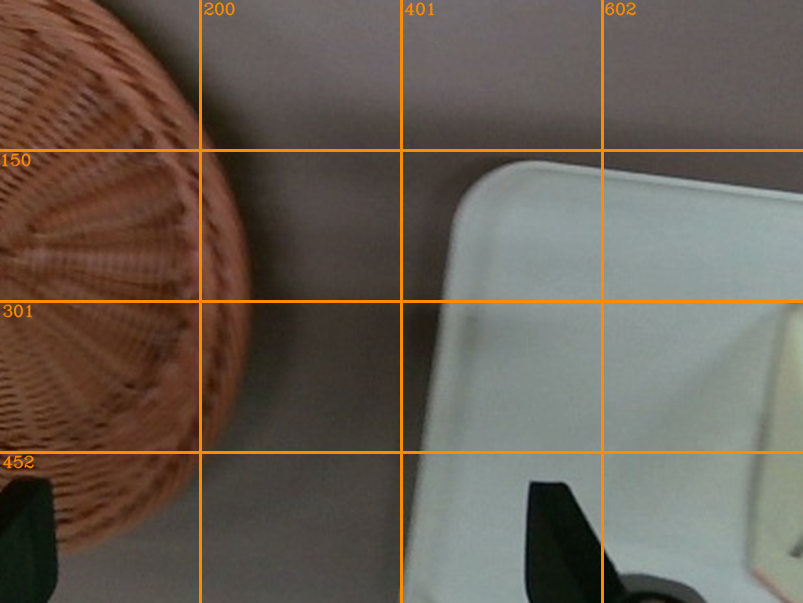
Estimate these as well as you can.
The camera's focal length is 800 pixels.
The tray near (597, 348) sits twenty-four centimetres from the gripper's fingertips.
